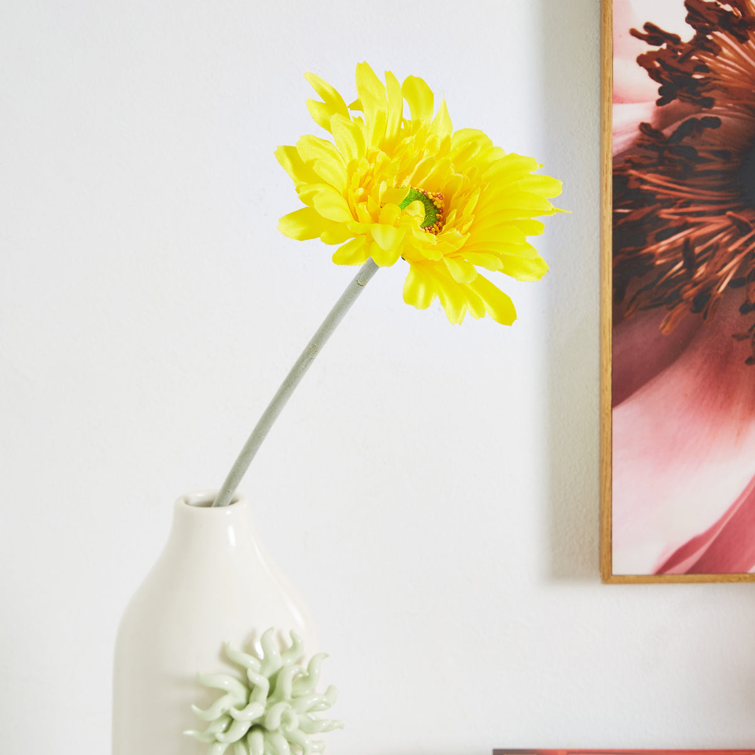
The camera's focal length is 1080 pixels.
At what distance from the camera does the vase rim appear?
[a] 28.9 centimeters [b] 48.5 centimeters [c] 81.5 centimeters [d] 17.2 centimeters
[b] 48.5 centimeters
Looking at this photo, what's the depth of the green stem located at (294, 381)?
[a] 88.8 centimeters [b] 43.9 centimeters
[b] 43.9 centimeters
What distance separates the vase rim located at (207, 501) from the vase neck located at (210, 522)?
[a] 3.1 centimeters [b] 1.7 centimeters
[a] 3.1 centimeters
Depth of the vase neck from the viewer?
[a] 45.5 centimeters [b] 91.6 centimeters
[a] 45.5 centimeters
If I'm looking through this camera, how far away is pixel (387, 443)?
[a] 33.7 centimeters [b] 61.4 centimeters
[b] 61.4 centimeters
I'd like the distance from the camera to the flower center located at (430, 208).
[a] 42.7 centimeters [b] 19.8 centimeters
[a] 42.7 centimeters
How far is the vase opening from me, looking through this camera?
[a] 48.5 centimeters [b] 30.3 centimeters
[a] 48.5 centimeters
Please report the distance between the lens and pixel (618, 442).
[a] 31.7 centimeters [b] 60.8 centimeters
[b] 60.8 centimeters
